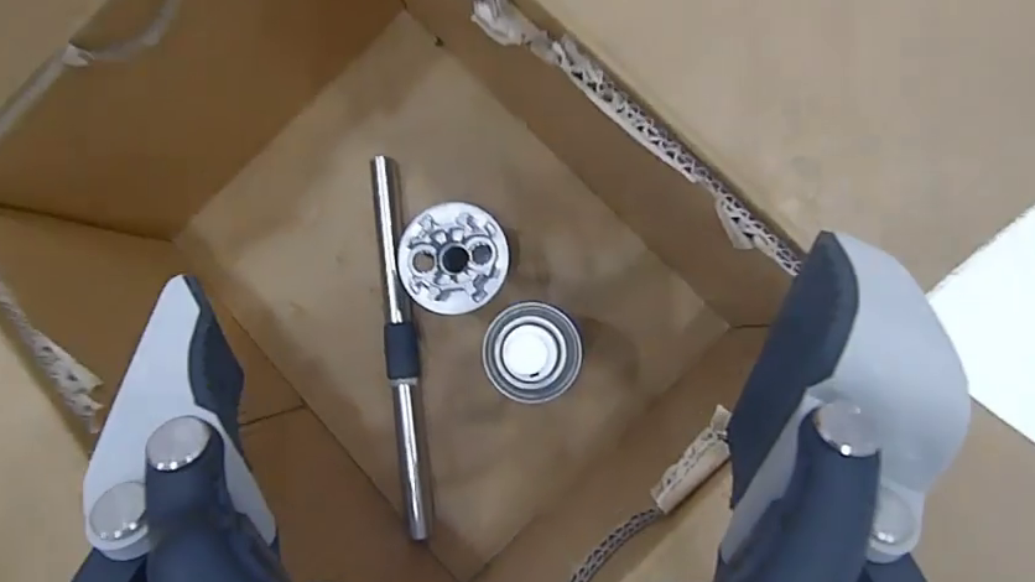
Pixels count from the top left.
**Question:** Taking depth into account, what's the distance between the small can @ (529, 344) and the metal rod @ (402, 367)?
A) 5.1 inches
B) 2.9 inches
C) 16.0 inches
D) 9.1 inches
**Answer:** B)

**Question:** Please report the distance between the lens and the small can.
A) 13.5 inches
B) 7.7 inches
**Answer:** A)

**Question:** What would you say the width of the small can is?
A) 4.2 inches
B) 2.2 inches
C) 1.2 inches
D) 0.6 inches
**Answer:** B)

